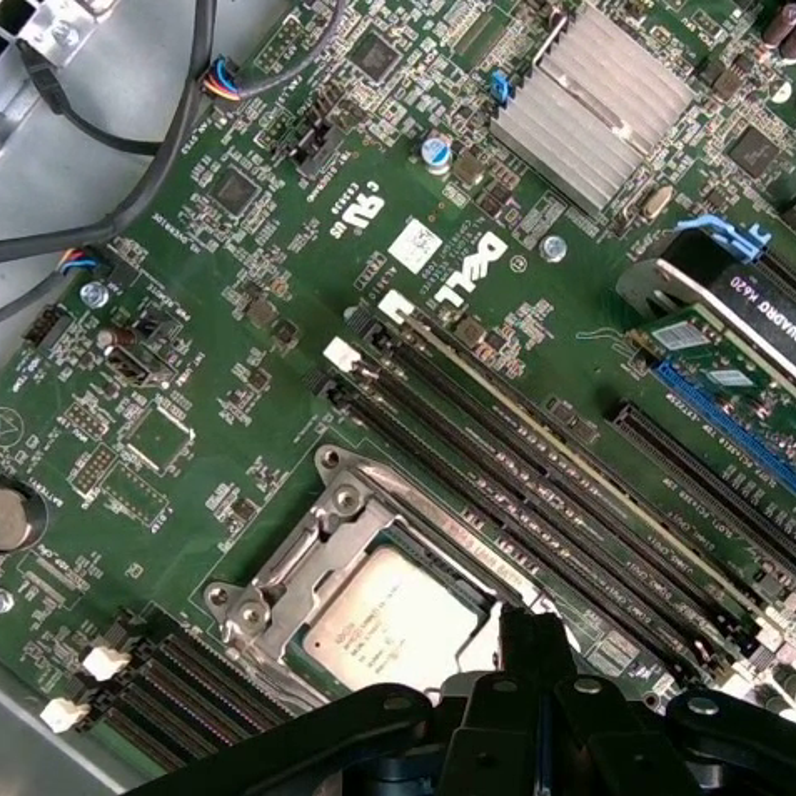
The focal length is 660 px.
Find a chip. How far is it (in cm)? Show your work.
Position in the image: (374, 57)
Opposite edges: (357, 41), (390, 71)
Size in the image = √((390 − 357)² + (71 − 41)²) = 45 px
Actual size ≈ 1.4 cm
Depth = focal length × actual size / size in the image = 660 × 1.4 / 45 = 20.5 cm
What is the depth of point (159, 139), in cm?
21.7
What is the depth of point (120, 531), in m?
0.210
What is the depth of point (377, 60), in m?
0.202
